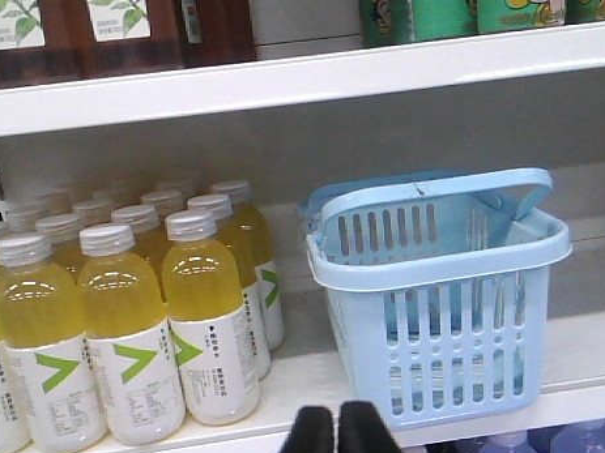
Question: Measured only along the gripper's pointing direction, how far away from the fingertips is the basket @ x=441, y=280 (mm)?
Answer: 326

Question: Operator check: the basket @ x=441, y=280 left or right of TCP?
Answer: right

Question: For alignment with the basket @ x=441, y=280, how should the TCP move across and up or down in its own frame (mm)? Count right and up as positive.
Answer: 82, -92

